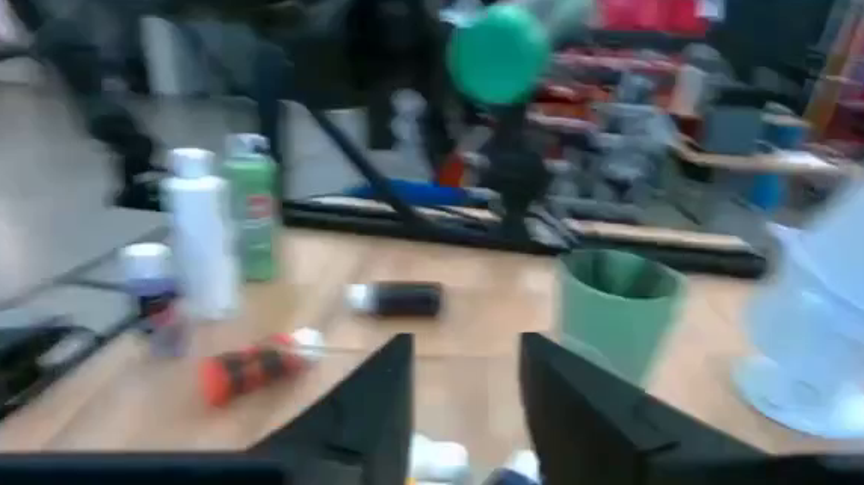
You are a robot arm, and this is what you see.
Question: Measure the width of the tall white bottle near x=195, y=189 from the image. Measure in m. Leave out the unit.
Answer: 0.053

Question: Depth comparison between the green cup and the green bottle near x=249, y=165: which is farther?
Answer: green bottle

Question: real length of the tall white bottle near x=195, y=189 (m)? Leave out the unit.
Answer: 0.166

